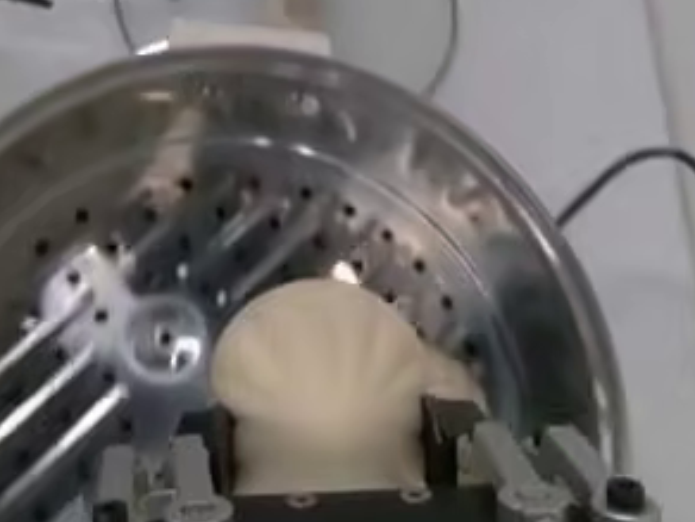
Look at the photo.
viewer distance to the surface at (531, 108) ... 644 millimeters
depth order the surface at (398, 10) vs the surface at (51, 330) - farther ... The surface at (398, 10)
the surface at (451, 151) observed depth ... 359 millimeters
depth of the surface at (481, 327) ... 374 millimeters
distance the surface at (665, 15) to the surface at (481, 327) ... 451 millimeters
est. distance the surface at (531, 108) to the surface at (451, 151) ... 311 millimeters
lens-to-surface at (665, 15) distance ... 691 millimeters
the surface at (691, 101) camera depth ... 650 millimeters
